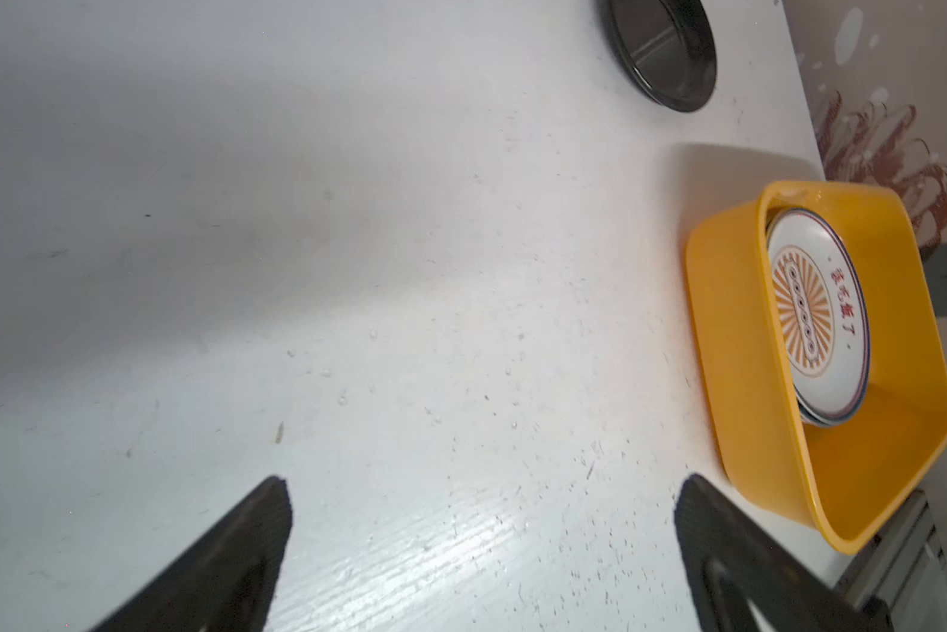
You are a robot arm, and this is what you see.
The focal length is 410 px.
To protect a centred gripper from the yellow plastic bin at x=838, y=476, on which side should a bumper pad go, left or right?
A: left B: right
B
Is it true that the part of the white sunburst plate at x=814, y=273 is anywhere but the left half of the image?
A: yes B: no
A
